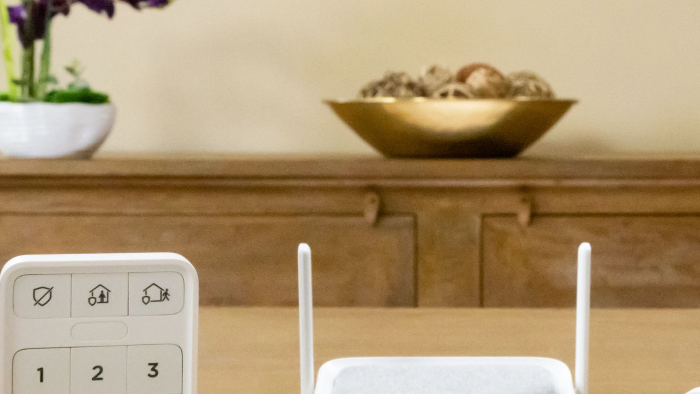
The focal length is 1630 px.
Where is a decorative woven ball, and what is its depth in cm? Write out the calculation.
Location: (393, 87)
Opposite edges: (360, 88), (422, 85)
Apparent size = sqrt((422 - 360)^2 + (88 - 85)^2) = 62 px
Actual size ≈ 7.7 cm
Depth = focal length * actual size / apparent size = 1630 * 7.7 / 62 = 202.4 cm
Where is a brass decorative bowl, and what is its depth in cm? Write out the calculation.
Location: (451, 125)
Opposite edges: (346, 123), (575, 102)
Apparent size = sqrt((575 - 346)^2 + (123 - 102)^2) = 230 px
Actual size ≈ 28.7 cm
Depth = focal length * actual size / apparent size = 1630 * 28.7 / 230 = 203.4 cm
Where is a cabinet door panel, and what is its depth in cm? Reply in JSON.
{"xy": [199, 239], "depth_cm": 206.0}
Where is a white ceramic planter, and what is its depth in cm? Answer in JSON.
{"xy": [48, 127], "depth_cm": 203.7}
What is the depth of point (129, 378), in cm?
101.4
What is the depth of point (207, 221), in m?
2.057
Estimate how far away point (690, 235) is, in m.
2.047
